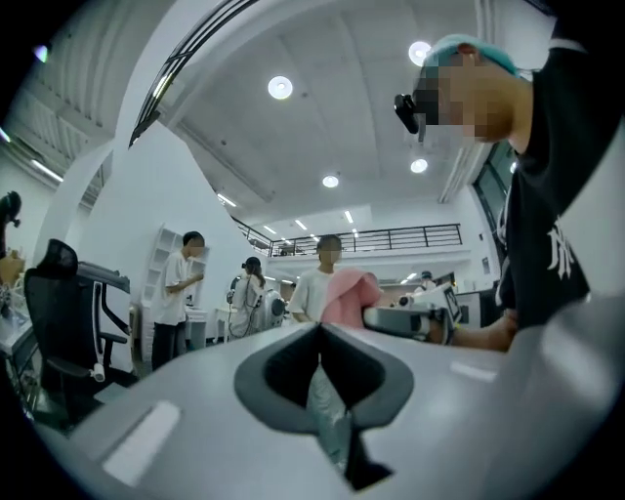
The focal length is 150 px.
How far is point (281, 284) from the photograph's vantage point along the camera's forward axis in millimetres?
6585

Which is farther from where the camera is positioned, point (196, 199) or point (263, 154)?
point (263, 154)

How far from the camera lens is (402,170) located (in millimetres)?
4623

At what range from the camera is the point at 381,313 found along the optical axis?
14.7cm

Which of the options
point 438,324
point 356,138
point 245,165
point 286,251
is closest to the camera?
point 438,324

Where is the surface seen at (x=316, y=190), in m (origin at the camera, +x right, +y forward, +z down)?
(-0.012, 6.098, -2.556)

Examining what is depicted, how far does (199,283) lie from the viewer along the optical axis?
2.24 meters

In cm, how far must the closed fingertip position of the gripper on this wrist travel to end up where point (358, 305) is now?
5.8

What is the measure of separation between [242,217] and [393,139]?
748.4cm

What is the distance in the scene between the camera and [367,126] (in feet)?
11.49

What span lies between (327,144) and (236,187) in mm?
4519

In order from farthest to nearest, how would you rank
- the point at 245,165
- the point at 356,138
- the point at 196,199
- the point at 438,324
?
the point at 245,165 > the point at 356,138 > the point at 196,199 > the point at 438,324

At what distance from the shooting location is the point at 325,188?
5.94 metres

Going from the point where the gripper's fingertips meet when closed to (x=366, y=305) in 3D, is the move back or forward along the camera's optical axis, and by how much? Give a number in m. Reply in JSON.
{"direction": "forward", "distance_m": 0.048}

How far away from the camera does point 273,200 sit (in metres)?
6.87

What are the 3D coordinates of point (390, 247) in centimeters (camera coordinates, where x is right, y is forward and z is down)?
(270.1, 511.7, -8.3)

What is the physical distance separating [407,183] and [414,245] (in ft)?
8.26

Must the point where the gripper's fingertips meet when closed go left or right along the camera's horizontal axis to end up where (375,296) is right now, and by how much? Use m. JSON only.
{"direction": "right", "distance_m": 0.060}

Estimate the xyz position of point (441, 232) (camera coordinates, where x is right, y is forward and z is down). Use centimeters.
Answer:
(469.4, 454.5, -63.8)

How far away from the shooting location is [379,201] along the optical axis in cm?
532.9

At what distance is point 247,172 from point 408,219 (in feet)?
22.34

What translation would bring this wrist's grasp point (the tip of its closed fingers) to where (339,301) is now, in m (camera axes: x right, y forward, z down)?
(0.015, 0.039, 0.001)

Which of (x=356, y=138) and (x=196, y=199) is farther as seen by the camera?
(x=356, y=138)

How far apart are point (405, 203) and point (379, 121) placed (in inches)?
130.39

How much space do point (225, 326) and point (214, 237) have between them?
71.58 inches

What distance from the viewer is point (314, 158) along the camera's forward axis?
4.73m

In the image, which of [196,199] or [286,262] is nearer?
[196,199]
